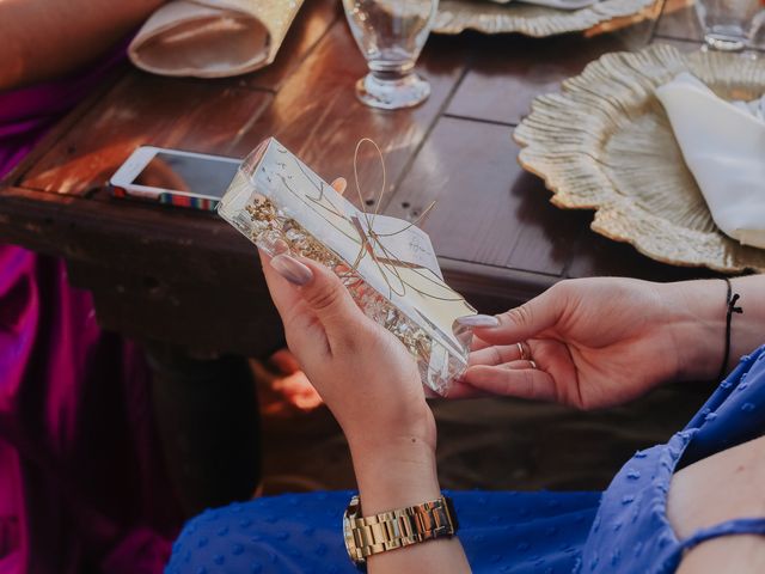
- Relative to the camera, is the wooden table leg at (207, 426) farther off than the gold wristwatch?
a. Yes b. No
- a. Yes
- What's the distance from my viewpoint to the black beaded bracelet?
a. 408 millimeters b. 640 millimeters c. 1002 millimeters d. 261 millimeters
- c. 1002 millimeters
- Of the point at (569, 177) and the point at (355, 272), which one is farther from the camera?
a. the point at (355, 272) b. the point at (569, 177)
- b. the point at (569, 177)
